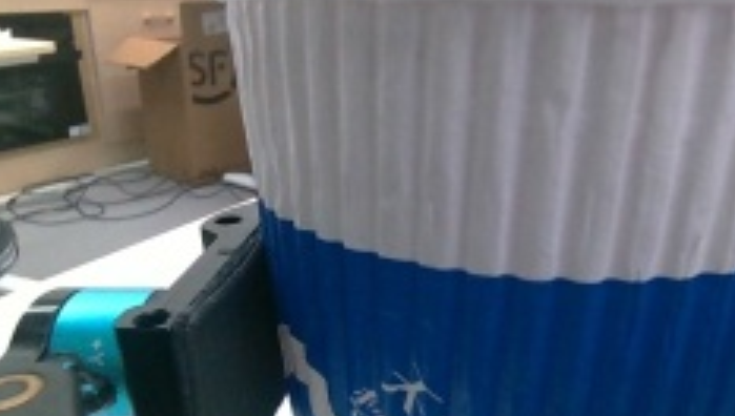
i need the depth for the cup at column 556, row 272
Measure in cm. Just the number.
5.9

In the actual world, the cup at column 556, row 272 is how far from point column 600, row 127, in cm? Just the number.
1.3

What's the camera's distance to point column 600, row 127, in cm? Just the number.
5.4

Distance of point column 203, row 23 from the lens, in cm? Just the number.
255.7

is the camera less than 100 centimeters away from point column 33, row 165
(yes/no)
no

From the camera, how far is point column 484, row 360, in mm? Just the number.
63

